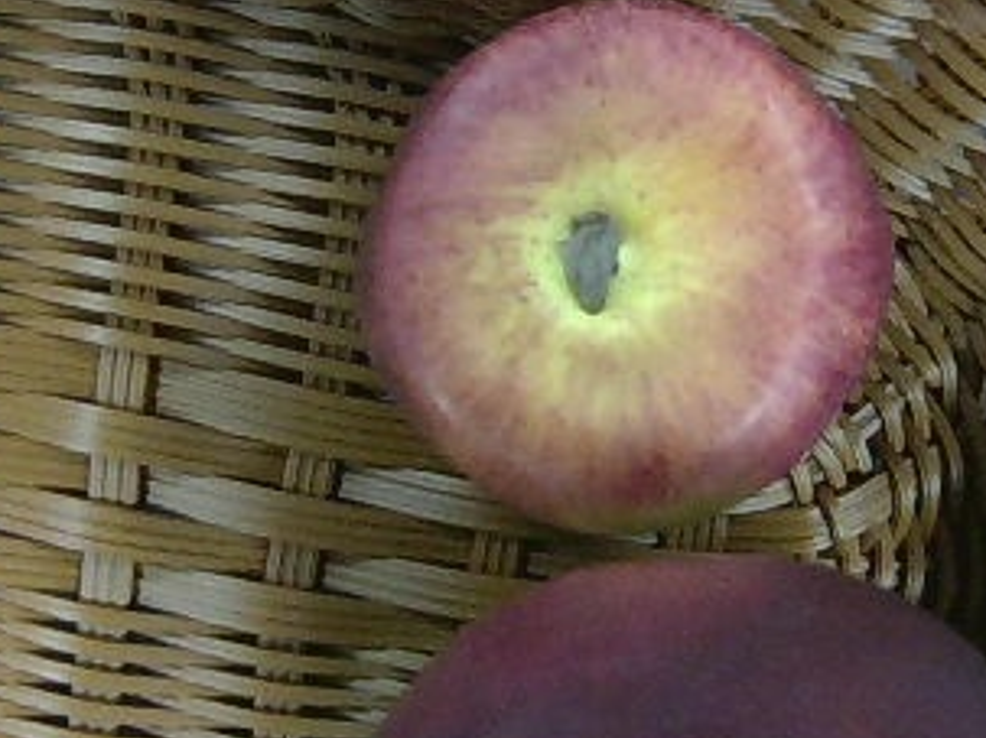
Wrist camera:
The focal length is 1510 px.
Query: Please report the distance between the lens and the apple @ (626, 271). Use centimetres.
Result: 18.7
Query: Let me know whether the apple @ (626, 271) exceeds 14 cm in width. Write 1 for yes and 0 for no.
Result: 0
